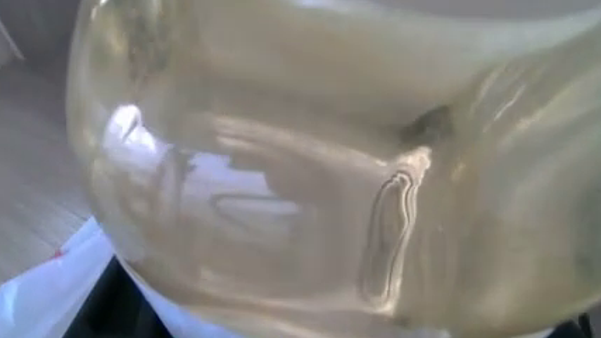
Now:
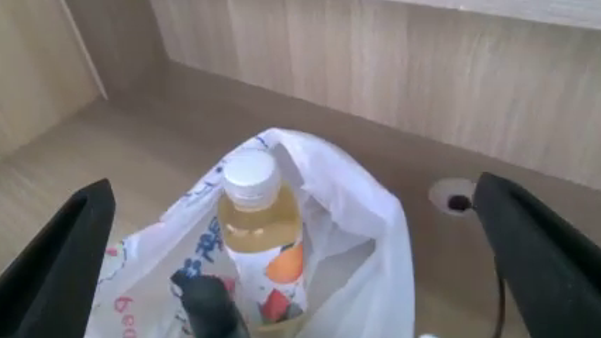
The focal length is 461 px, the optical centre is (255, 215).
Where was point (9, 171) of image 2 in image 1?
out of view
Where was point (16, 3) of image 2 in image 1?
out of view
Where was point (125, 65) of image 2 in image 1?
[46, 18]
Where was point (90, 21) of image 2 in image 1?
out of view
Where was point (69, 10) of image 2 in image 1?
out of view
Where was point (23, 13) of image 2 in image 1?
out of view
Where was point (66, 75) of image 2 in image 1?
out of view
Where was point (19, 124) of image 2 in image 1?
out of view
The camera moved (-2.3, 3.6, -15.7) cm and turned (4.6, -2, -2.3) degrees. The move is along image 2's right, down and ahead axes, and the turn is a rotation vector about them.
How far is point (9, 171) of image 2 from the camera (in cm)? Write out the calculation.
Match in image 1: out of view, so can't triangulate
Estimated depth ~ 68.3 cm
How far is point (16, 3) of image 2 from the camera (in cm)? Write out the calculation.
Match in image 1: out of view, so can't triangulate
Estimated depth ~ 65.6 cm
